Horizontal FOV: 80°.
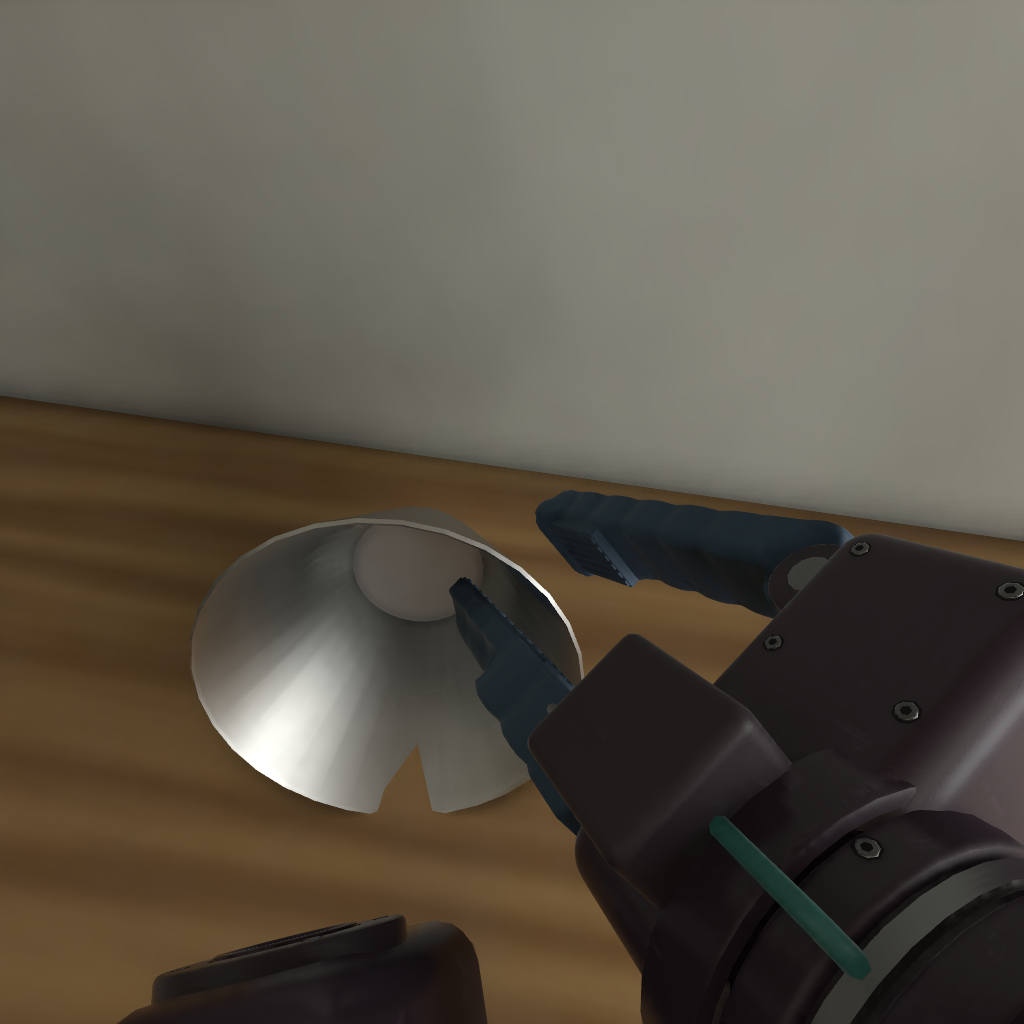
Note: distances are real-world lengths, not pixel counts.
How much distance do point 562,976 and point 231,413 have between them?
16.33 inches

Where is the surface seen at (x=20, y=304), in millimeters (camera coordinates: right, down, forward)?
(-339, -143, 421)

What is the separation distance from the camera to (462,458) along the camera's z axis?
1.486 ft

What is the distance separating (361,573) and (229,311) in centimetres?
19.1

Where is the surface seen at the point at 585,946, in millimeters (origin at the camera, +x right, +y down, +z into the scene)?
(32, 191, 269)

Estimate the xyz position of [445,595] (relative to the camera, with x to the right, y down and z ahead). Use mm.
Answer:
(-39, 49, 359)

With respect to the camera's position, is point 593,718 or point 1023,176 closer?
point 593,718

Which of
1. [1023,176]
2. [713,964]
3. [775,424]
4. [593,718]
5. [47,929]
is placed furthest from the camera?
[775,424]

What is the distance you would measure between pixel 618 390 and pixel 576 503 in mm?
149

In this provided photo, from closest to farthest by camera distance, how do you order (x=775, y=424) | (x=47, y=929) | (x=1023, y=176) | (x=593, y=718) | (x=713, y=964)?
1. (x=713, y=964)
2. (x=593, y=718)
3. (x=1023, y=176)
4. (x=47, y=929)
5. (x=775, y=424)

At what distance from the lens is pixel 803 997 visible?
7.7cm

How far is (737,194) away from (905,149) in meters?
0.065

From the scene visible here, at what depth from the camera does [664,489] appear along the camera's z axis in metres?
0.436

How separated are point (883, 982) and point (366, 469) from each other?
1.362 feet

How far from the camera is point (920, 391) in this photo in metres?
0.336

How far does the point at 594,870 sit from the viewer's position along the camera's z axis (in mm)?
114

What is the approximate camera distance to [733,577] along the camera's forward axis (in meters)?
0.180

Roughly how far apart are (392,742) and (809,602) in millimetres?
256

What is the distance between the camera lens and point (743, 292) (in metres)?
0.312

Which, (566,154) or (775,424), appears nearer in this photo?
(566,154)

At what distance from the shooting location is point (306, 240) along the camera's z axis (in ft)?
1.113

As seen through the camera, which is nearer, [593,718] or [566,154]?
[593,718]

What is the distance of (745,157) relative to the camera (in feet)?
0.871
